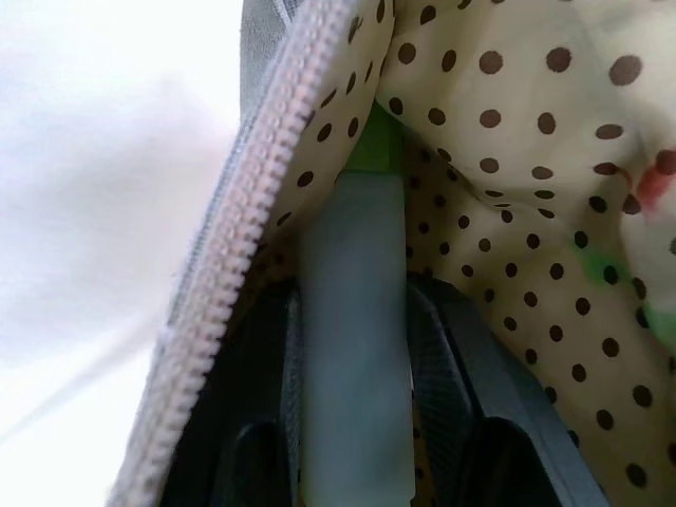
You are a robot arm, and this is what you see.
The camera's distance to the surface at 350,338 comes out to 8.8 cm.
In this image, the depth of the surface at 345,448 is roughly 8.7 cm.
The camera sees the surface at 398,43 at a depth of 7.4 cm.
